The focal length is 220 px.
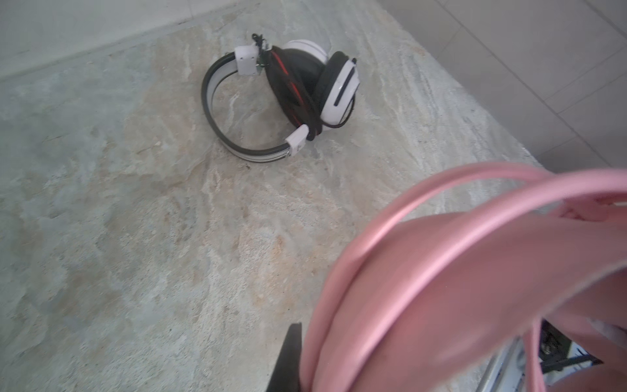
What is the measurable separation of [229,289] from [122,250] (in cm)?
13.6

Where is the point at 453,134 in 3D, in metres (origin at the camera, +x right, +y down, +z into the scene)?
(0.310, -0.141, 0.451)

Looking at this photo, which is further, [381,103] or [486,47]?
[486,47]

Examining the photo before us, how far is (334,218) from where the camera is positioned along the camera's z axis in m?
0.34

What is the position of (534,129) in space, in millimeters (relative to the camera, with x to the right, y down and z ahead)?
(536, -170, 507)

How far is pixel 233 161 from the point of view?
332 millimetres

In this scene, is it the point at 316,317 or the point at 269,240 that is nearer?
the point at 316,317

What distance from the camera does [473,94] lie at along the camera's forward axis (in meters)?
0.55

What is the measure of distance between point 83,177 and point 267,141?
0.24 metres

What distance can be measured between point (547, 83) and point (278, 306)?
673 millimetres

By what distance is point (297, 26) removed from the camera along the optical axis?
17.92 inches

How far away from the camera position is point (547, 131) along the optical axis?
0.49 metres

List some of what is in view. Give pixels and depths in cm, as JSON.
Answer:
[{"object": "white-and-black headset", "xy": [339, 91], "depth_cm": 30.0}]

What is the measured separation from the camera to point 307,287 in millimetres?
297

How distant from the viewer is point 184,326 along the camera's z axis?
255 mm

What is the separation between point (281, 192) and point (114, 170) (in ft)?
0.73

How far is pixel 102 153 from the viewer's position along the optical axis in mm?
296

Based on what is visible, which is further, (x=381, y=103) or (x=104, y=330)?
(x=381, y=103)
